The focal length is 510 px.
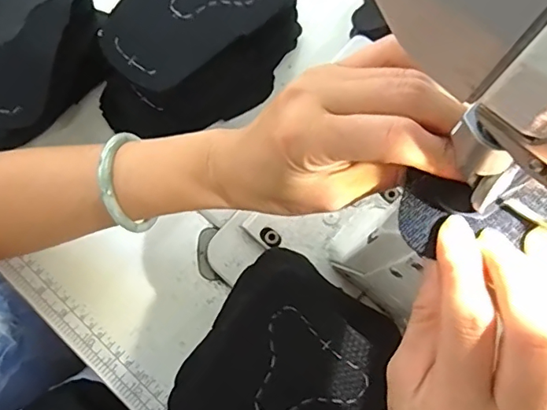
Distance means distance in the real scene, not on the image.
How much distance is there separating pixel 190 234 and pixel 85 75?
157 mm

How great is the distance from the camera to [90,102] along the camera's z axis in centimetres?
42.5

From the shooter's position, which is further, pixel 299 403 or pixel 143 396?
pixel 143 396

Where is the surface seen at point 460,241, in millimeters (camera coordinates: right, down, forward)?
(72, 15, 208)

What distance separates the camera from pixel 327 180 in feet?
0.785

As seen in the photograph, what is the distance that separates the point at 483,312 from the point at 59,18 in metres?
0.332

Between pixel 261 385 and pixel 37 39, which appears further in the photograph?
pixel 37 39

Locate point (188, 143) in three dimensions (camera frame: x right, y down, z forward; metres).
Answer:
(-0.048, -0.034, 0.286)

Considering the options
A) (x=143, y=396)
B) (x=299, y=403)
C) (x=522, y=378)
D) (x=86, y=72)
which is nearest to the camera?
(x=522, y=378)

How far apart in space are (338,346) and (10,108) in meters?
0.287

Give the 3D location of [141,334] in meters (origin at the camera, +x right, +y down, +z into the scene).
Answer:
(-0.099, 0.097, 0.365)

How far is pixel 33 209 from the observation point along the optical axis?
301mm

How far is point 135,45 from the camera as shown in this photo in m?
0.371

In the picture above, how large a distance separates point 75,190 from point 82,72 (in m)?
0.145

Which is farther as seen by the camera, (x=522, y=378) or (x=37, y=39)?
(x=37, y=39)

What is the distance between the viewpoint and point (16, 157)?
30.8 cm

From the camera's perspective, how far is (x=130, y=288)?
37.5 cm

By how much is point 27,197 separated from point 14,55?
0.124 metres

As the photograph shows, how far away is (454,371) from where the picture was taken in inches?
7.22

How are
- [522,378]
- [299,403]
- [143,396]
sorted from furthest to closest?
[143,396] > [299,403] > [522,378]

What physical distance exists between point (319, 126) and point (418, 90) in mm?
38

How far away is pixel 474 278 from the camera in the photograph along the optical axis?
0.635 ft

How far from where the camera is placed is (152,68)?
36.6cm
